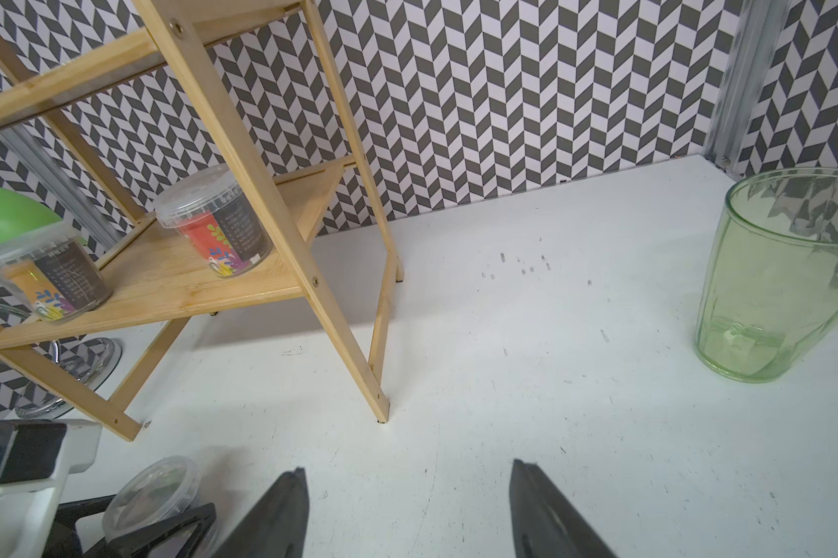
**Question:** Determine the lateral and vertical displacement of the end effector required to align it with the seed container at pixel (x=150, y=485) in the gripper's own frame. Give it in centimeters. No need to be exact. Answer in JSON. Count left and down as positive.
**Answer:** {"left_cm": 20, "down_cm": 18}

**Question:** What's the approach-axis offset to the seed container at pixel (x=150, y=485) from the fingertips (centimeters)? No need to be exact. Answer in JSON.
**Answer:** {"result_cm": 12}

